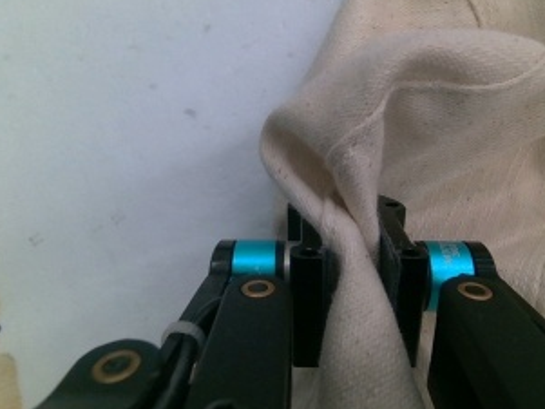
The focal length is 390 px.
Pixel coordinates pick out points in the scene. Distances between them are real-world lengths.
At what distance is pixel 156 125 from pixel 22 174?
45mm

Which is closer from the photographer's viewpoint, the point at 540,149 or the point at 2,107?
the point at 540,149

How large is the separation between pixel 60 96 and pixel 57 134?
0.01 m

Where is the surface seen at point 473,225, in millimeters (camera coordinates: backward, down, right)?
(-90, 5, 48)

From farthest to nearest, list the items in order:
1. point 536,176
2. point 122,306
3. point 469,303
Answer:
point 122,306 > point 536,176 > point 469,303

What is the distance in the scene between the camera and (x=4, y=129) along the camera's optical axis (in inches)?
5.24

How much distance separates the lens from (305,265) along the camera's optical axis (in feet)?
0.27

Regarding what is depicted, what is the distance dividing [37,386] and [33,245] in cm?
4.0

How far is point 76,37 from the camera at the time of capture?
0.451 ft

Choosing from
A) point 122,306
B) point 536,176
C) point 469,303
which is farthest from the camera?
point 122,306

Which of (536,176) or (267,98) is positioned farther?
(267,98)

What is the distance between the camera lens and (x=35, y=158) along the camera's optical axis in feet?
0.42

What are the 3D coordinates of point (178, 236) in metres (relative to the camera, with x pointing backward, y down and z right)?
(-0.118, 0.009, -0.027)

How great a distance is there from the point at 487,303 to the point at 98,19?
0.14m

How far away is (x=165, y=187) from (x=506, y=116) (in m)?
0.10

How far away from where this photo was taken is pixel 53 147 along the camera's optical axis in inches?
5.09

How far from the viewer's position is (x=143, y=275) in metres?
0.12

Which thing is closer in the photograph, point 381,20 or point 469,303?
point 469,303

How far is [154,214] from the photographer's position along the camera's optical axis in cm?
12.0

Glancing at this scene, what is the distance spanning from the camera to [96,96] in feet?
0.43

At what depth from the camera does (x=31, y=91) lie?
0.442 ft

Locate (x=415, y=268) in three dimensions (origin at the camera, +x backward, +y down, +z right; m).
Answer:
(-0.077, 0.013, 0.029)

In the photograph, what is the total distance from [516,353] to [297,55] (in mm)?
104
